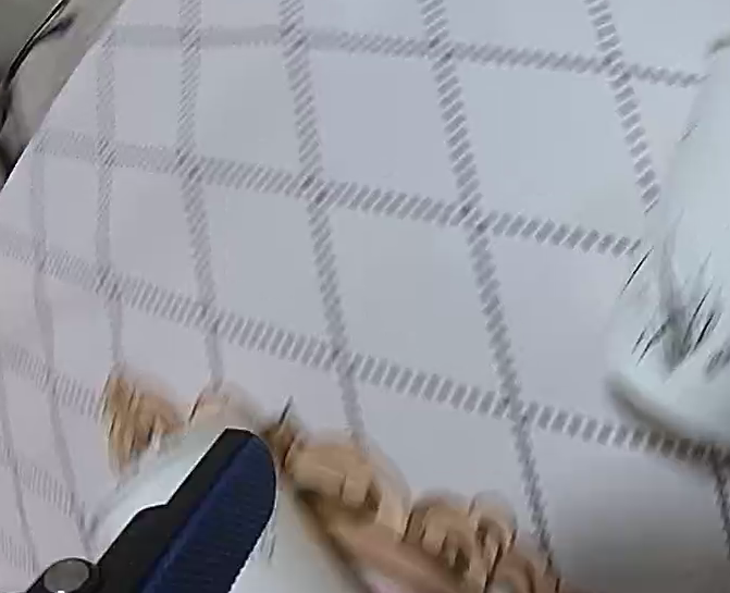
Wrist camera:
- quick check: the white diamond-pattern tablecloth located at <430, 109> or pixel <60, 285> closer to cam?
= white diamond-pattern tablecloth located at <430, 109>
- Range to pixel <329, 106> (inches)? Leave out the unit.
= 11.8
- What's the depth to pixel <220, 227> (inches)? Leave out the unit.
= 12.7
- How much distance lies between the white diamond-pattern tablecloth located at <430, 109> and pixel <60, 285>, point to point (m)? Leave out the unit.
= 0.270
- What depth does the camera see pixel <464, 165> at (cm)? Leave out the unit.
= 26.1
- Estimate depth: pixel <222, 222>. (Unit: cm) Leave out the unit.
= 32.3
